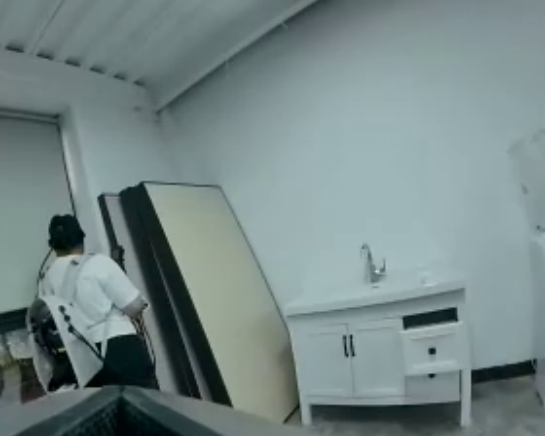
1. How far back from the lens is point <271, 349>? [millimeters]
It's 2122 millimeters away.
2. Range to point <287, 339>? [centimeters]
It's 236.2 centimeters away.
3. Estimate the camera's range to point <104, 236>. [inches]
Depth: 70.1 inches.
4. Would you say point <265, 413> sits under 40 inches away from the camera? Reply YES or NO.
NO
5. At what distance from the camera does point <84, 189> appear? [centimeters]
183.4 centimeters from the camera.
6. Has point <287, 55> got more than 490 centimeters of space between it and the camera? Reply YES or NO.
NO
